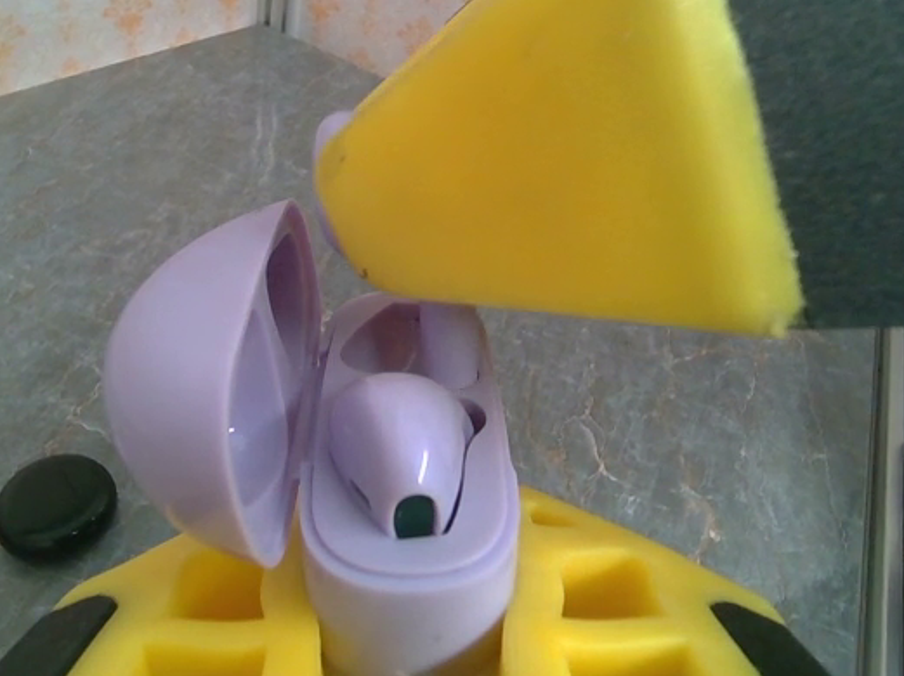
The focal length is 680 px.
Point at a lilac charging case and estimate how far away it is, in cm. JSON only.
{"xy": [226, 375], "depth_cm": 5.3}
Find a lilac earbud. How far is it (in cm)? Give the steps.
Location: (399, 430)
Opposite edges: (401, 373), (401, 536)
Apparent size = 536 - 373 = 163 px
Physical size ≈ 1.4 cm
Distance from the camera = focal length × physical size / apparent size = 680 × 1.4 / 163 = 5.8 cm
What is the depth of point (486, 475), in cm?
6.3
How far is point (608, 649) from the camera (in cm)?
5.5
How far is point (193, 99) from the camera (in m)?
0.64
